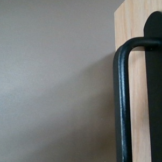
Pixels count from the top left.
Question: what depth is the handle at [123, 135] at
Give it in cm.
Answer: About 13.4 centimeters.

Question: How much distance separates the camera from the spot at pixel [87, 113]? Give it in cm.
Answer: About 39.2 centimeters.

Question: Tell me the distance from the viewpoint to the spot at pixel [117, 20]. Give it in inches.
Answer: About 9.6 inches.

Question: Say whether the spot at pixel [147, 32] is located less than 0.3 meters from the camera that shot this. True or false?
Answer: True.

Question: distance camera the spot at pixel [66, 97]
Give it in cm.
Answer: About 38.8 centimeters.

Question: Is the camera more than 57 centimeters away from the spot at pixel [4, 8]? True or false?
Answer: False.

